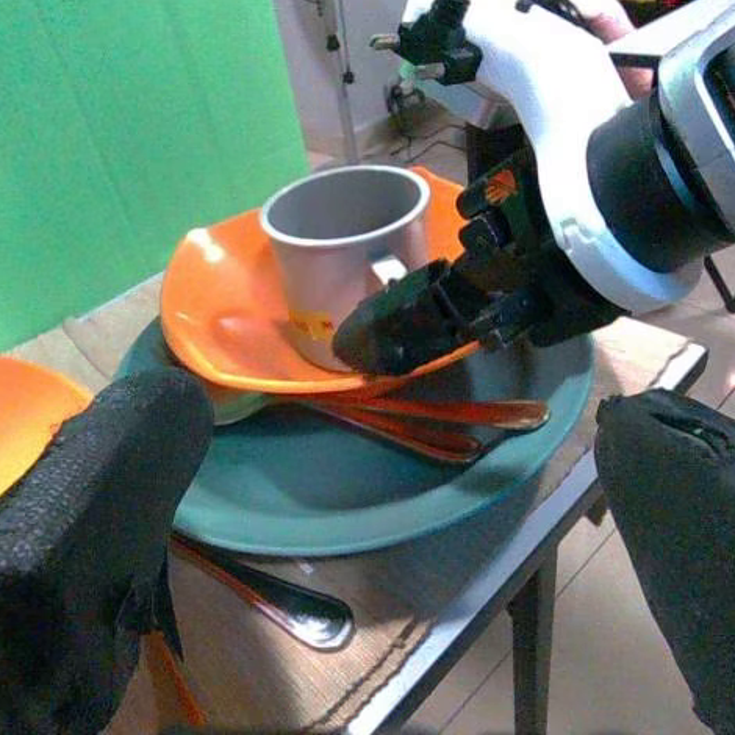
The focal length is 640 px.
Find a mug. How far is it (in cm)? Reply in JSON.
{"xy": [366, 211], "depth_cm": 32.8}
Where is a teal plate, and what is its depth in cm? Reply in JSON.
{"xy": [291, 484], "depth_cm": 28.3}
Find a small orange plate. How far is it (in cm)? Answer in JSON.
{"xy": [224, 316], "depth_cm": 32.9}
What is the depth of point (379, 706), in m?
0.207
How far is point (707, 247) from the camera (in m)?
0.156
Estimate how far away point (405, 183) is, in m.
0.306
